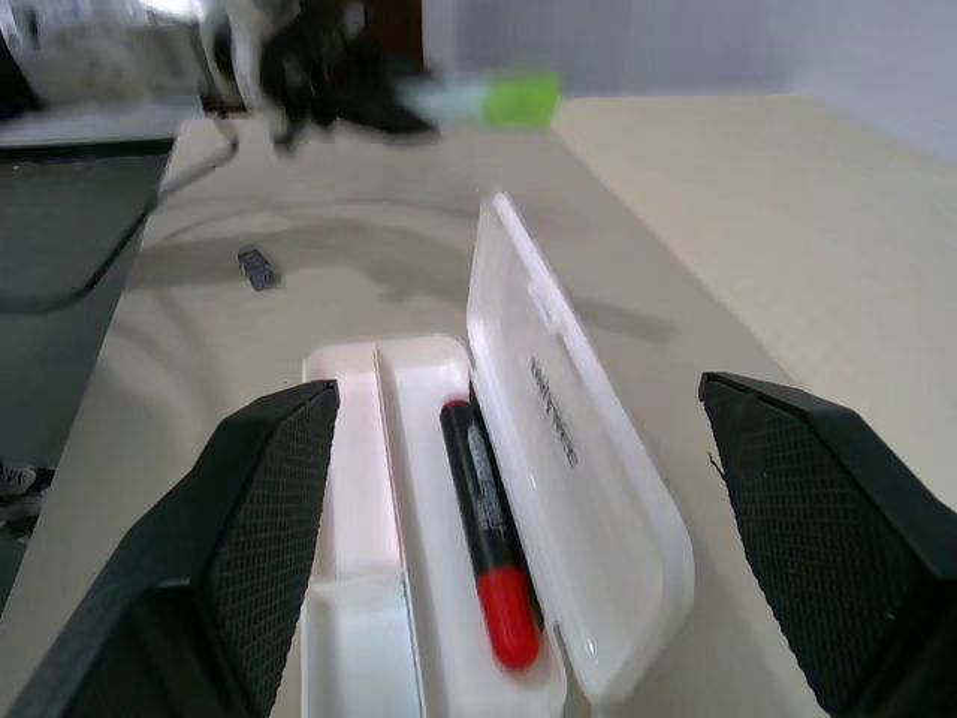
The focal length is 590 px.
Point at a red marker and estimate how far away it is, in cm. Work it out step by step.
Position in the image: (494, 545)
Edges: (467, 539), (511, 529)
Size in pixels = sqrt((511 - 467)^2 + (539 - 529)^2) = 45 px
Physical size ≈ 1.8 cm
Distance from the camera = focal length * physical size / size in pixels = 590 * 1.8 / 45 = 23.6 cm
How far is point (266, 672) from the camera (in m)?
0.07
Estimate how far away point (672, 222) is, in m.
0.48
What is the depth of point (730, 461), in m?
0.09
